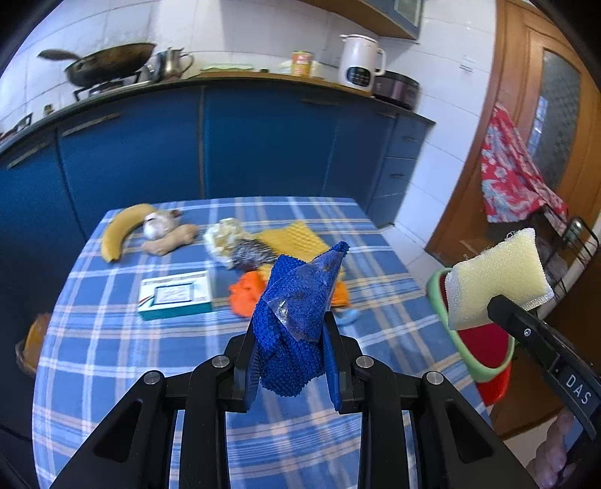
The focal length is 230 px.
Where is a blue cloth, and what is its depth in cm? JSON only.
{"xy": [291, 355], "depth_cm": 9.7}
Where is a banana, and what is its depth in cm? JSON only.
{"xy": [130, 218], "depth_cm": 32.1}
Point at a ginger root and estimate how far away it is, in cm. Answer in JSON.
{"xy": [184, 235], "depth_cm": 31.9}
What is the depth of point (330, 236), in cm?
38.8
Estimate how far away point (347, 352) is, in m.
0.09
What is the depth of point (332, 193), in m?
0.96
